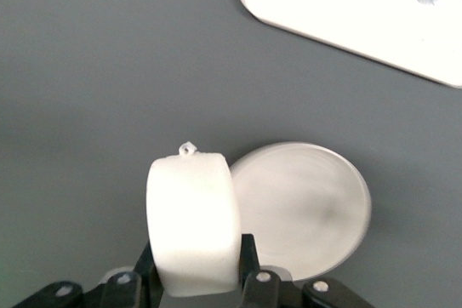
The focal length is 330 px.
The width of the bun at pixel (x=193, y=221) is 1.5 inches.
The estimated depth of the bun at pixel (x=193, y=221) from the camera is 5.2 inches.
